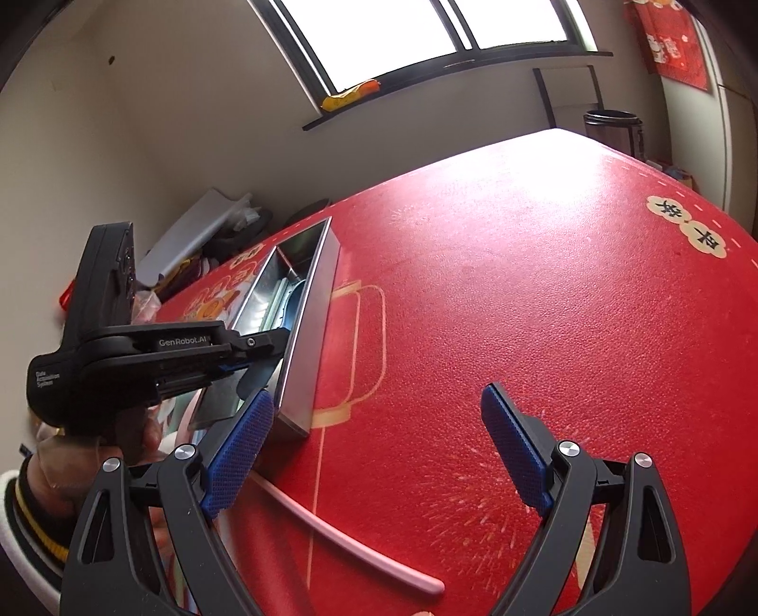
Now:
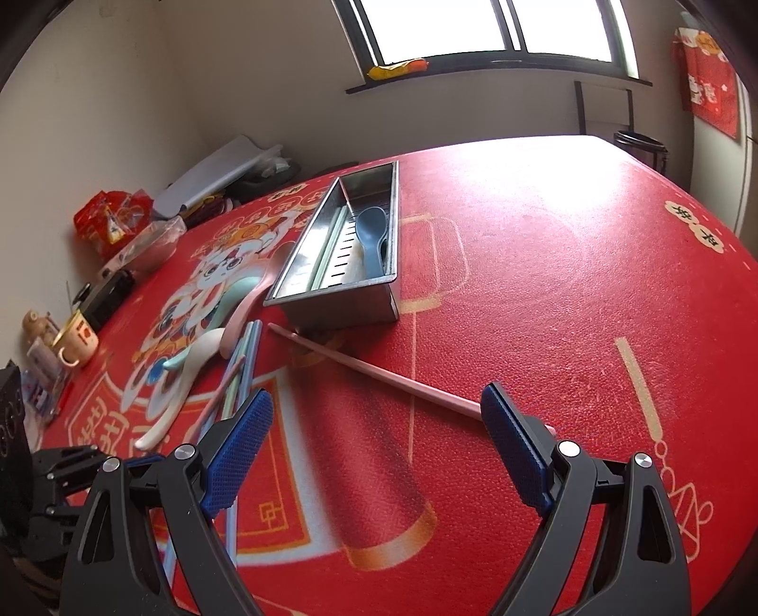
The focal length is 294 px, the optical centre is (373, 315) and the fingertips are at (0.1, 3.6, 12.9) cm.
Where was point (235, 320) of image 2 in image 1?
[183, 424]
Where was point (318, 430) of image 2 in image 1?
[242, 545]
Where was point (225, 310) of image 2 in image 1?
[178, 413]
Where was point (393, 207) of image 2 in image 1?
[306, 291]
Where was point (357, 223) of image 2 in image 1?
[288, 305]
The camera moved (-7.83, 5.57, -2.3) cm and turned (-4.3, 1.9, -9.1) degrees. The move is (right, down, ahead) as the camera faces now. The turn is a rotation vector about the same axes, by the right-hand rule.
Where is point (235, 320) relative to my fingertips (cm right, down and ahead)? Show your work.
Same point in image 1: (183, 424)
Lens distortion: too large to triangulate
Depth by eye ≈ 24.2 cm
Right of the camera ≈ -12.4 cm
Down from the camera ≈ 0.5 cm
Offset = (right, down, depth) − fingertips = (-12.4, 0.5, 24.2) − (0.1, 3.6, 12.9) = (-12.5, -3.1, 11.3) cm
If I closed now, would that point be between the fingertips? no
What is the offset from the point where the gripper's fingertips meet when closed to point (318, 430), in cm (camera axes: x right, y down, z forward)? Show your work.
Same point in image 1: (242, 545)
Lens distortion: too large to triangulate
Depth by eye ≈ 16.2 cm
Right of the camera ≈ -3.2 cm
Down from the camera ≈ 6.8 cm
Offset = (right, down, depth) − fingertips = (-3.2, 6.8, 16.2) − (0.1, 3.6, 12.9) = (-3.3, 3.2, 3.3) cm
If I closed now, would that point be between the fingertips? no
